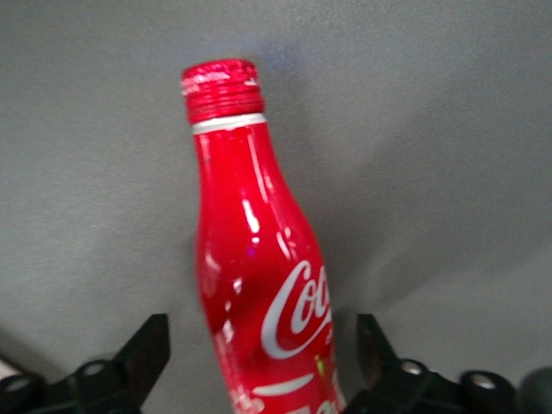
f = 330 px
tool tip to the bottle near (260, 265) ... 49 mm
